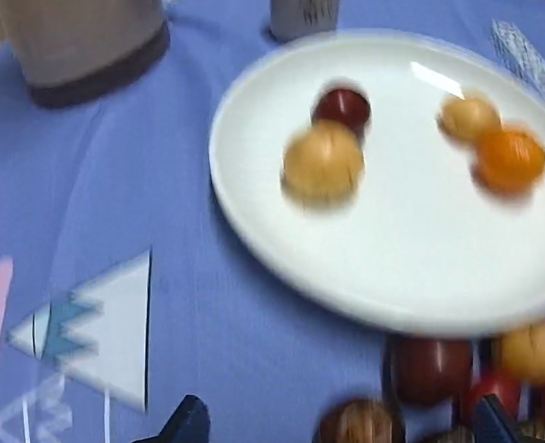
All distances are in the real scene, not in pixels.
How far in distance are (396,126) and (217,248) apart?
0.150 meters

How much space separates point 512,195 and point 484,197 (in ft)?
0.063

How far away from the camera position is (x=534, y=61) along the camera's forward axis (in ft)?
1.165

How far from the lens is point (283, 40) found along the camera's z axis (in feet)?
1.158

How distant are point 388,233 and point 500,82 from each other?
175 mm

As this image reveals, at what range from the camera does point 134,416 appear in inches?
6.98

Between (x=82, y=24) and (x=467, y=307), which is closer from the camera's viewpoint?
(x=467, y=307)

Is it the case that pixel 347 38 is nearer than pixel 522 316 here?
No

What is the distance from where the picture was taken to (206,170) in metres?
0.264

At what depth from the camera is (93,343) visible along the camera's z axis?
20.1 cm

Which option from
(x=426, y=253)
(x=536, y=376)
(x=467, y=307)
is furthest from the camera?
(x=426, y=253)

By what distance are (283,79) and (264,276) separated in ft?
0.482

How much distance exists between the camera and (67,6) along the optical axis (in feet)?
0.863

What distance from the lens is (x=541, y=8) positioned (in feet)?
1.475

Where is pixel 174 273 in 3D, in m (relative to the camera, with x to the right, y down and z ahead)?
(-0.055, 0.027, 0.222)

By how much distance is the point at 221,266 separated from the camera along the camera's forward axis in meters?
0.222

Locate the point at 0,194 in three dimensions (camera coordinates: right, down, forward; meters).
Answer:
(-0.218, -0.031, 0.274)

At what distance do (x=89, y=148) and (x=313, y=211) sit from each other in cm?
18.3

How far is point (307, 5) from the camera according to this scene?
1.046ft

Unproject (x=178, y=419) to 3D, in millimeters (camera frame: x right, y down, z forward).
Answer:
(-26, 50, 96)

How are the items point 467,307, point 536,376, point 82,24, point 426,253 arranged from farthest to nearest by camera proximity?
point 82,24 > point 426,253 > point 467,307 > point 536,376

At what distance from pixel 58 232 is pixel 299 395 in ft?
0.612

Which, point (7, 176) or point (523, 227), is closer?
point (523, 227)
